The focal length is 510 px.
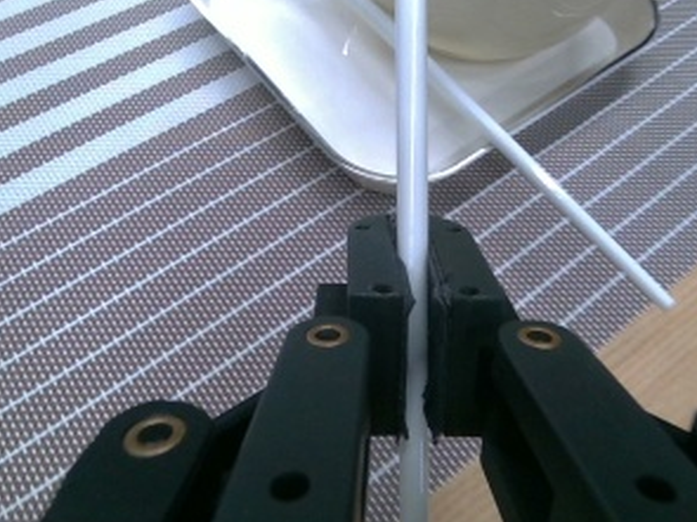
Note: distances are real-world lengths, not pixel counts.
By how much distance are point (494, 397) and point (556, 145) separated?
0.137 meters

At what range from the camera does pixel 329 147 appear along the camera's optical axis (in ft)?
0.539

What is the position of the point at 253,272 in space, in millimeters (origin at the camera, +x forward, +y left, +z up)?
(166, 30, -4)

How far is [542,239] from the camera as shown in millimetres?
170

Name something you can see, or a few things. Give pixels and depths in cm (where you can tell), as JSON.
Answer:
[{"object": "white square plate", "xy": [320, 79], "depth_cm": 19.8}, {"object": "thin white chopstick", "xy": [412, 126]}]

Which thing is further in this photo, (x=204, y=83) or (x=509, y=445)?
(x=204, y=83)

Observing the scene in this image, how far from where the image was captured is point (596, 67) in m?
0.190

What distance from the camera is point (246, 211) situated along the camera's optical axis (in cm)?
17.6

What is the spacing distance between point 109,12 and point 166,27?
26 millimetres

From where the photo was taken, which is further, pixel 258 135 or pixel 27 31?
pixel 27 31

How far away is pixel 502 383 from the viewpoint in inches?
2.87

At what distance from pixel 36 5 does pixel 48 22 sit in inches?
0.47

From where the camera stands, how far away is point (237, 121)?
7.59 inches

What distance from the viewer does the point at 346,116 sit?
19.0cm

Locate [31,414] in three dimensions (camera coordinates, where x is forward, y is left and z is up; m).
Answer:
(0.148, 0.089, -0.044)

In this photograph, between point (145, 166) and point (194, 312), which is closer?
point (194, 312)

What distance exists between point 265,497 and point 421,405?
0.048 metres

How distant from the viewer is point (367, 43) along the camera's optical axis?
20.5 cm
